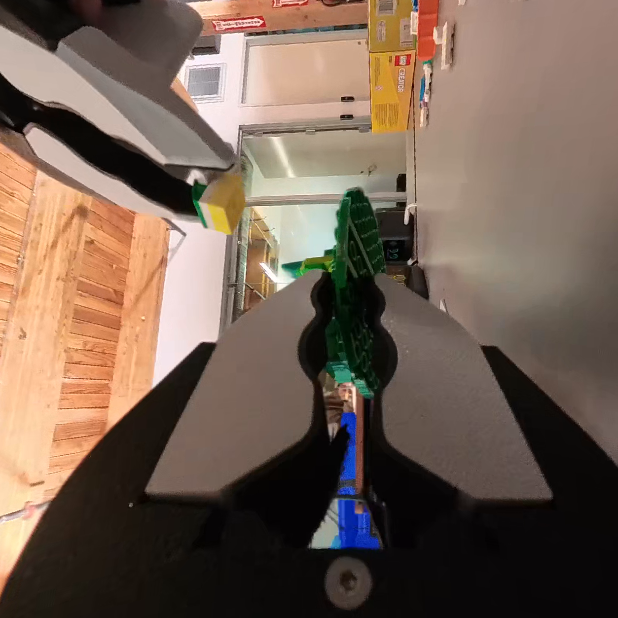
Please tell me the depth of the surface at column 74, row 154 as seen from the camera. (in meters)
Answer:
0.171 m or so.
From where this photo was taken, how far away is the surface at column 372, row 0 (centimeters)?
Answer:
Roughly 49.8 cm from the viewpoint.
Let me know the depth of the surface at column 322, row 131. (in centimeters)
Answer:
Close to 469.8 cm.
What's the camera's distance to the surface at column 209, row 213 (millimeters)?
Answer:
It's about 151 mm away.
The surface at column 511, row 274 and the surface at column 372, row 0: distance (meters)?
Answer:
Best guess: 0.526 m.
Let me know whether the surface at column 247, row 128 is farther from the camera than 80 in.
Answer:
Yes.
